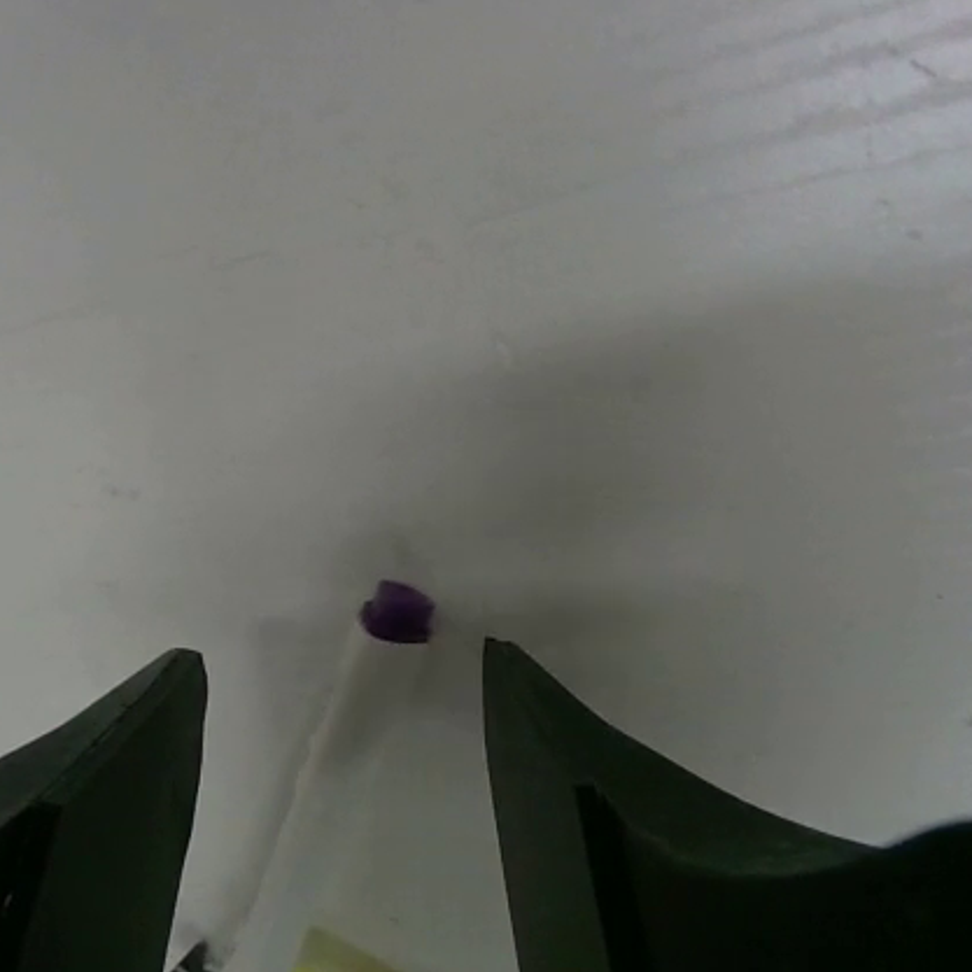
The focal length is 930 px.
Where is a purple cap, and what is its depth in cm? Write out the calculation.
Pixel: (399, 614)
Edge pixels: (363, 607), (432, 618)
Size in pixels = √((432 − 363)² + (618 − 607)²) = 70 px
Physical size ≈ 1.2 cm
Distance = focal length × physical size / size in pixels = 930 × 1.2 / 70 = 15.9 cm
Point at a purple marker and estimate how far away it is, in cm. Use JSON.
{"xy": [378, 665], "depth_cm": 16.4}
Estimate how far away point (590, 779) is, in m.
0.089
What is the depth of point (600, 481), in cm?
13.9
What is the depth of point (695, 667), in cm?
14.0
